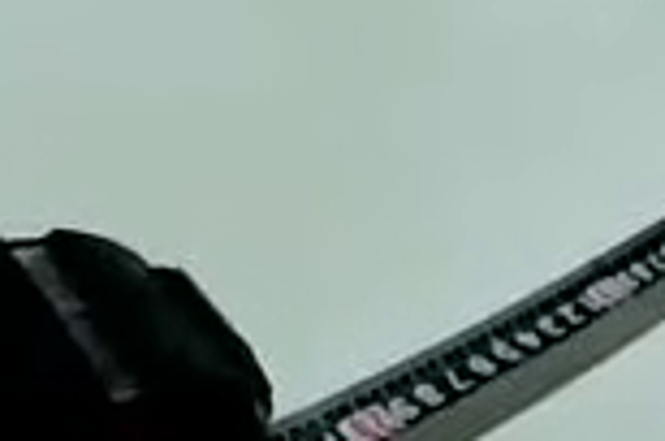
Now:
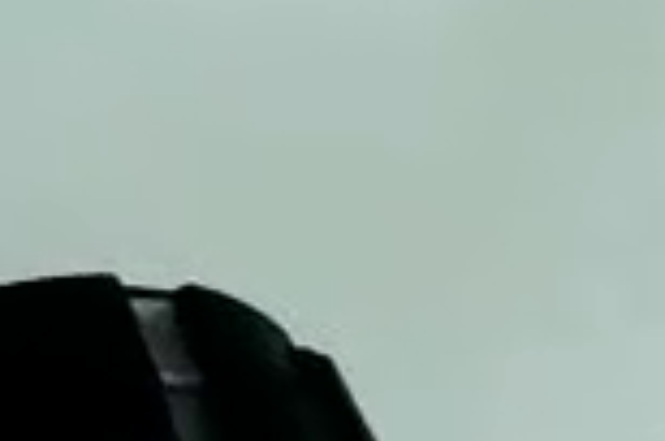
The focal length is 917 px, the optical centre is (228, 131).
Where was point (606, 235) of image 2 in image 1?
[400, 129]
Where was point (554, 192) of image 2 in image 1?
[345, 97]
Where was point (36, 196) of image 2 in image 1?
out of view
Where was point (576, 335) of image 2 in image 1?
[388, 222]
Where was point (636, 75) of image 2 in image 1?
out of view
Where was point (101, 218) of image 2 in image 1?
out of view
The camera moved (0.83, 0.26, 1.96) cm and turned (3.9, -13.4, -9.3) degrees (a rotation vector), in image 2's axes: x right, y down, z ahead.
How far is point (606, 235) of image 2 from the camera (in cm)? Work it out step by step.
Same point in image 1: (400, 129)
Lens distortion: too large to triangulate
Estimated depth ~ 28.5 cm
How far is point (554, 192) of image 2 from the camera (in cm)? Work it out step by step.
Same point in image 1: (345, 97)
Lens distortion: too large to triangulate
Estimated depth ~ 30.0 cm
